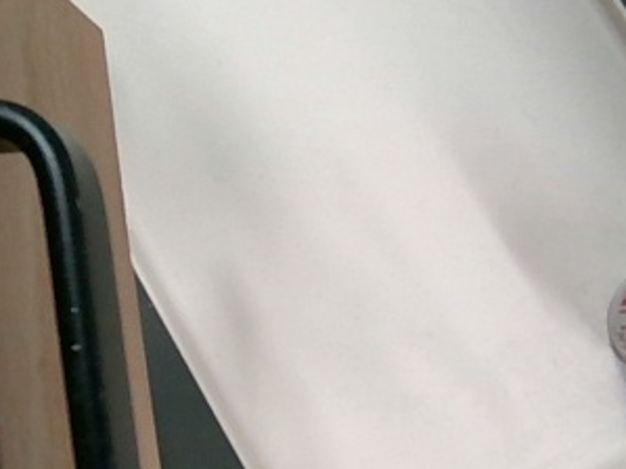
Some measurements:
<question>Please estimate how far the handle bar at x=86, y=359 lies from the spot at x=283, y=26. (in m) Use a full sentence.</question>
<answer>The Euclidean distance from the handle bar at x=86, y=359 to the spot at x=283, y=26 measures 0.32 meters.</answer>
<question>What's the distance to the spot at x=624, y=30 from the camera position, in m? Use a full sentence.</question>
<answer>The distance from the camera to the spot at x=624, y=30 is 0.39 meters.</answer>
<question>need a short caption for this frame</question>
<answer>A plain white surface beside a tan panel and a curved black bar, with a round object just entering at the right edge.</answer>
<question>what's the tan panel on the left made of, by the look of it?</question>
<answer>wood or wood-look laminate</answer>
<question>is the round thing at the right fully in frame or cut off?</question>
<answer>It's cut off by the right edge, with only part of it showing.</answer>
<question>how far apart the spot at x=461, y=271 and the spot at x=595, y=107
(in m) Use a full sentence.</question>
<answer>In the real scene, the spot at x=461, y=271 and the spot at x=595, y=107 are separated by 0.10 meters, point to point.</answer>
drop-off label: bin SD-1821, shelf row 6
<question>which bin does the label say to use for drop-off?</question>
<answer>SD-1821</answer>
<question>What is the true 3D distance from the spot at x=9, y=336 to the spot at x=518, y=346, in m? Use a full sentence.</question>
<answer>The segment joining the spot at x=9, y=336 and the spot at x=518, y=346 has a length of 0.26 meters.</answer>
